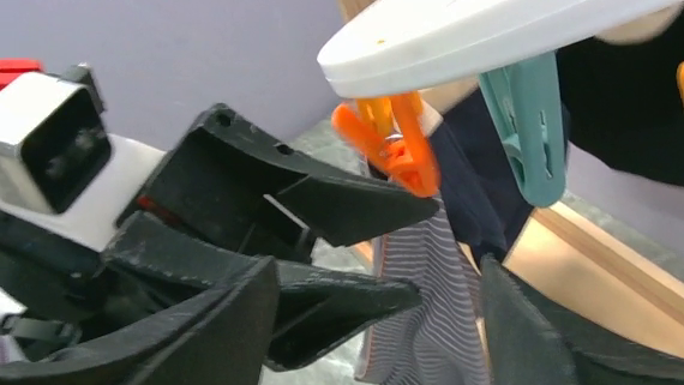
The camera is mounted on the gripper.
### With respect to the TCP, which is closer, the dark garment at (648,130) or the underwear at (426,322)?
The underwear

